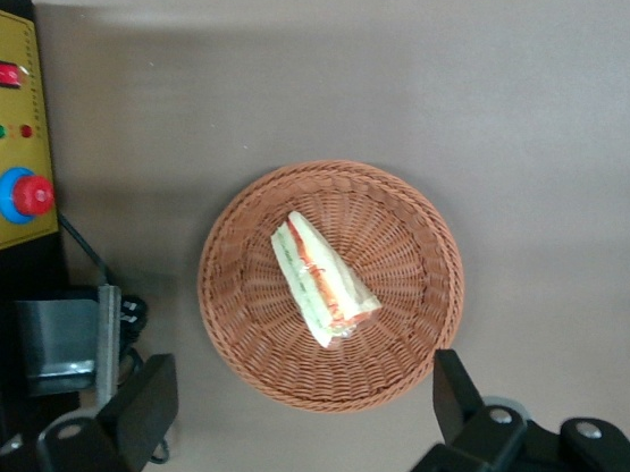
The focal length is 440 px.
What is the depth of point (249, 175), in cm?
52.0
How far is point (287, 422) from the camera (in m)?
0.572
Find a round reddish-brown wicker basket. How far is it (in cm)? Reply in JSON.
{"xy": [389, 234], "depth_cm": 51.5}
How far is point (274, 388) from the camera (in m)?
0.509
